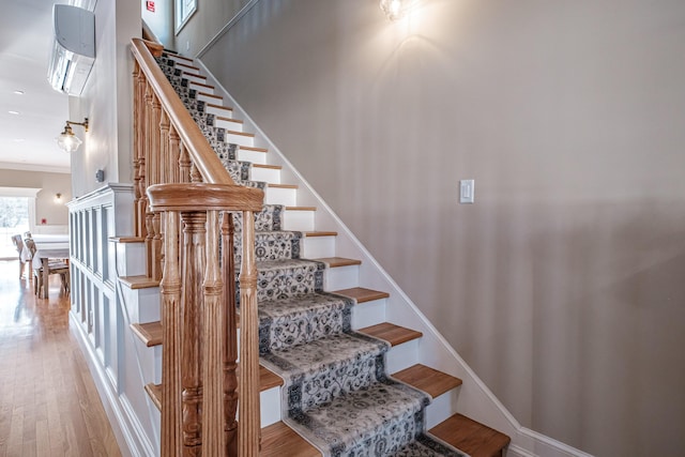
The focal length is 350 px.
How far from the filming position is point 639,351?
4.14 ft

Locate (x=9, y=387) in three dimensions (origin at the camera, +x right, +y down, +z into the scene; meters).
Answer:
(-2.34, 1.12, 2.46)

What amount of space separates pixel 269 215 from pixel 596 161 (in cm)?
191

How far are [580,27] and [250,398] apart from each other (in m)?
1.75

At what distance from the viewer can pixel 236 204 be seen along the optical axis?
0.81m

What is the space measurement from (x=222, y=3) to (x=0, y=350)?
13.7 feet

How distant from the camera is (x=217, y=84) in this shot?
418cm

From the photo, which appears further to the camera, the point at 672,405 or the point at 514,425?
the point at 514,425

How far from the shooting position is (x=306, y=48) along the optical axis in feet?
9.25

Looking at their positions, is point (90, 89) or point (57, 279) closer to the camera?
point (90, 89)

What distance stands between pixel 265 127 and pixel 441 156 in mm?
1986

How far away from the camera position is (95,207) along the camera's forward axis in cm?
234

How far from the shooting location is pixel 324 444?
49.8 inches

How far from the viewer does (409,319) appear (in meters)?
2.05

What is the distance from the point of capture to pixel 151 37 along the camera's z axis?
290 centimetres

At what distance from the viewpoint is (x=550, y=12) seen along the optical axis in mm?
1465

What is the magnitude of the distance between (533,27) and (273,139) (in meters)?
2.23

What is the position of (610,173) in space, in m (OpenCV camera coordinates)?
(1.00, -0.20, 1.31)

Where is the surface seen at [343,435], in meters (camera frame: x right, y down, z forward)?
(0.00, 0.78, 1.33)

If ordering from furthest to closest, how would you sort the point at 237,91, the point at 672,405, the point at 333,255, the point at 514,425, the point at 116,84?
the point at 237,91
the point at 333,255
the point at 116,84
the point at 514,425
the point at 672,405

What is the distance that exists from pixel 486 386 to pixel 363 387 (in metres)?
0.59

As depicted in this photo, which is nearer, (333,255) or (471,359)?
(471,359)

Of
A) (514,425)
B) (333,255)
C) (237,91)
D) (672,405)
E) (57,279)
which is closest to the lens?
(672,405)
